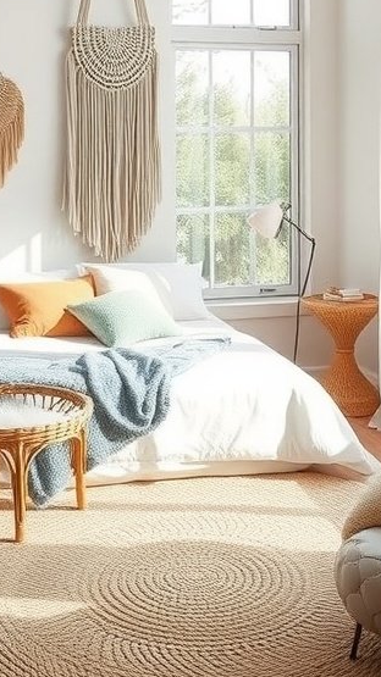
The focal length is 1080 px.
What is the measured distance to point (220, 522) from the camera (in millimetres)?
3801

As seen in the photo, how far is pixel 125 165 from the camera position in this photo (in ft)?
17.8

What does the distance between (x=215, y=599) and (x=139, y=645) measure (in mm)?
357

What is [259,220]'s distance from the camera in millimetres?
5241

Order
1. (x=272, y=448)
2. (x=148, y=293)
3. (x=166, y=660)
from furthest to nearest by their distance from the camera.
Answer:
(x=148, y=293) → (x=272, y=448) → (x=166, y=660)

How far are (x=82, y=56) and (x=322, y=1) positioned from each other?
4.39 feet

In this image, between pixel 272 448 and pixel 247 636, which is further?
pixel 272 448

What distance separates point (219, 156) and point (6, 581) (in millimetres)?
2963

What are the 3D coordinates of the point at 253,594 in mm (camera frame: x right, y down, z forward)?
(184, 742, 3207)

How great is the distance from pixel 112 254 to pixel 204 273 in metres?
0.53

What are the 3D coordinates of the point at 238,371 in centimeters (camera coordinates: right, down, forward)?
(19, 13, 422)

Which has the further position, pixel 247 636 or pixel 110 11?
pixel 110 11

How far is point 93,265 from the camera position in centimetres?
525

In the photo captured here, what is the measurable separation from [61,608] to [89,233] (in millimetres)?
2617

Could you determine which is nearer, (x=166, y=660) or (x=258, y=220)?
(x=166, y=660)

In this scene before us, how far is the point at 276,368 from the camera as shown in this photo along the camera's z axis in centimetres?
427

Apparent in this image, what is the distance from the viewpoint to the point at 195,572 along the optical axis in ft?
11.1

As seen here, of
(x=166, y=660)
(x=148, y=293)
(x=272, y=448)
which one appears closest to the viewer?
(x=166, y=660)

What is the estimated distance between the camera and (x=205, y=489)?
4.15m

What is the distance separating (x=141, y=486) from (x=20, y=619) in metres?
1.19

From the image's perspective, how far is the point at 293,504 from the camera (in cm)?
399

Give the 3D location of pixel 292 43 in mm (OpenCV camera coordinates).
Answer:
(543, -1575, 5665)

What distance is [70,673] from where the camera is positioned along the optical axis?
275 cm
